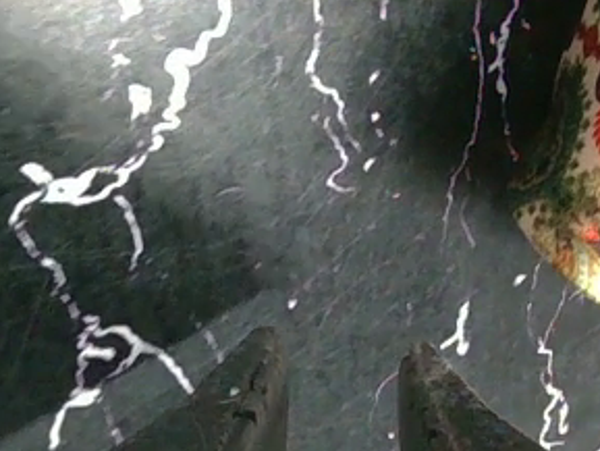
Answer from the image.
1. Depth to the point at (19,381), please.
Around 14.0 cm.
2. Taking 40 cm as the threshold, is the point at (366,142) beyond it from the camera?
No.
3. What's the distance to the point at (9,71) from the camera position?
Around 11.7 cm.
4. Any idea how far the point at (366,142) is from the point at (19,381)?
Around 7.0 cm.
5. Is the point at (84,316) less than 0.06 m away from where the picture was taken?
No.
